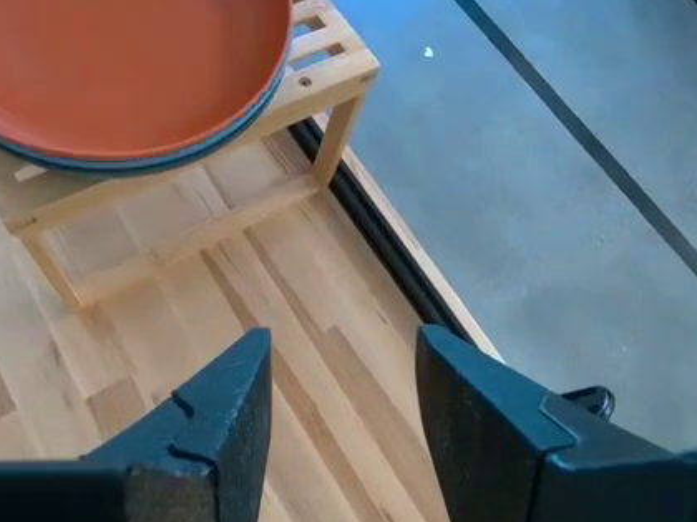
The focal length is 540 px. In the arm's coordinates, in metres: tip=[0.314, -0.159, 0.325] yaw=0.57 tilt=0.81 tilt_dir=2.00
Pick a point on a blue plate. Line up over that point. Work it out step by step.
Blue plate: at (238, 130)
Where the gripper would land: (245, 470)
Offset right in the image ≈ -0.024 m
Offset up in the image ≈ 0.155 m
Image right, in the arm's axes = (cos(yaw), sin(yaw)) = (cos(0.57), sin(0.57)) = (0.842, 0.540)
Image up, in the arm's axes = (-sin(yaw), cos(yaw)) = (-0.540, 0.842)
Move = offset right × image right + offset up × image up = -0.024 × (0.842, 0.540) + 0.155 × (-0.540, 0.842) = (-0.104, 0.118) m
New position = tip + move = (0.314, -0.159) + (-0.104, 0.118) = (0.210, -0.041) m
Length of the move = √((-0.104)² + 0.118²) = 0.157 m
Lined up to begin with (within 0.02 m)? 0.157 ≥ 0.02, so no
